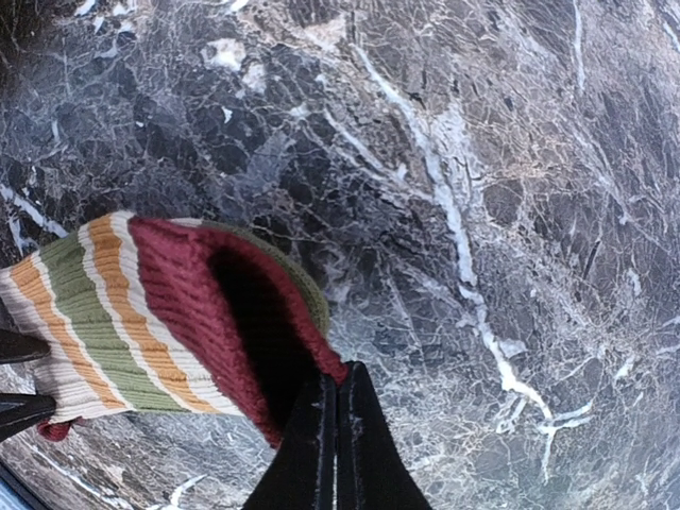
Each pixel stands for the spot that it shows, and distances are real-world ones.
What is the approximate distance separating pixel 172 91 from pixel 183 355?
0.303ft

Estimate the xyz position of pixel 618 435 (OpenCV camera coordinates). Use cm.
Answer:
(16.5, 10.2, 14.5)

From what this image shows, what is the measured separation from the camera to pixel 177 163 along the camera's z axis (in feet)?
0.397

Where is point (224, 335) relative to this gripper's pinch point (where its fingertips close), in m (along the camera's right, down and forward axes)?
(-0.025, -0.012, 0.000)

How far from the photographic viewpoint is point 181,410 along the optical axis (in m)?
0.122

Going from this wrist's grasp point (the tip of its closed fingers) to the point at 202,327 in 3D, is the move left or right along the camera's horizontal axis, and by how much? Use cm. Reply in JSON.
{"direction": "left", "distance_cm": 3.3}

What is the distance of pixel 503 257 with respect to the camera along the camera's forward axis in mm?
124

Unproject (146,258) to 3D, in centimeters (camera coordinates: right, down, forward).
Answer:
(-5.1, 0.1, 9.3)

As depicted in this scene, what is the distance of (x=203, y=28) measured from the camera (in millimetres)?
109

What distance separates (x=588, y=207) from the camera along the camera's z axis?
0.386 ft

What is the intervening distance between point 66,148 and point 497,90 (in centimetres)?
17.0

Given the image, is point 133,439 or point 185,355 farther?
point 133,439

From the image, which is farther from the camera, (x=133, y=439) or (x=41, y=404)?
(x=133, y=439)

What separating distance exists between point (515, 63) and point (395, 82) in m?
0.046

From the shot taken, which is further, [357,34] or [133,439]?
[133,439]

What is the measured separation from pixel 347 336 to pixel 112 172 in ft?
0.366

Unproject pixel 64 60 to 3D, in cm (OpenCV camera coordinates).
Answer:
(-11.3, -8.4, 11.1)

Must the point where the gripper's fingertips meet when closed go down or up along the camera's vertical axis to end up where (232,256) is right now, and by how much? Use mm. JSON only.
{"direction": "up", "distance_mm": 30}

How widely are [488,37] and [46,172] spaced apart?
0.186m

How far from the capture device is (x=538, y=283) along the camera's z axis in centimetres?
12.6

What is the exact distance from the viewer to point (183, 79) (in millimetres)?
114

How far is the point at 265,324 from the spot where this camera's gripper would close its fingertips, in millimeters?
23

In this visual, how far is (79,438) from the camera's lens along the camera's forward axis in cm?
15.9

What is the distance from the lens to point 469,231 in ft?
0.402

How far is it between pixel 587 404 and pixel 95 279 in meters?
0.219
